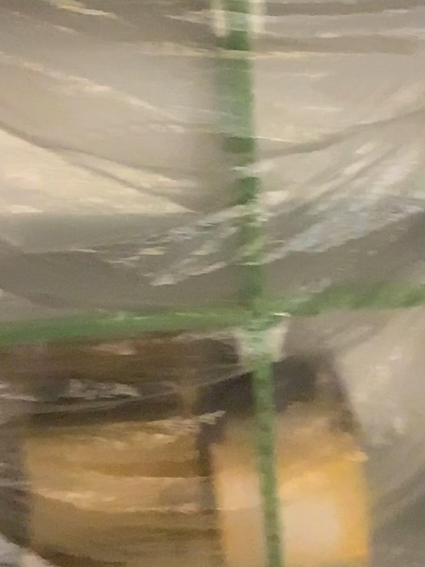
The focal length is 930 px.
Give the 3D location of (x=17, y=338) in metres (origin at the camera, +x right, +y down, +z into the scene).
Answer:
(-0.38, 0.10, 1.81)

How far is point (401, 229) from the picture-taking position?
178 centimetres

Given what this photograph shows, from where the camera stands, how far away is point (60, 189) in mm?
1693

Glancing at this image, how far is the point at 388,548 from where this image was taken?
2007mm

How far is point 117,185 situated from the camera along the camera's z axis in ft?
5.56

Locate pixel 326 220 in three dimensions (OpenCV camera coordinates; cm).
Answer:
(22, -12, 177)

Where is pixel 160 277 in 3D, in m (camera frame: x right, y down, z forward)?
(-0.10, -0.01, 1.73)

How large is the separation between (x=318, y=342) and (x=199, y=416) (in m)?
0.27

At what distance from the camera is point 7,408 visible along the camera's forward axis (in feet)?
5.97

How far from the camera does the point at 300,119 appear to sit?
1.59 meters

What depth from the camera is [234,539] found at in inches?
78.9

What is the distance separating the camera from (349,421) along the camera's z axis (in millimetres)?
1807

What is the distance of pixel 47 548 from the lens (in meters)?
1.99
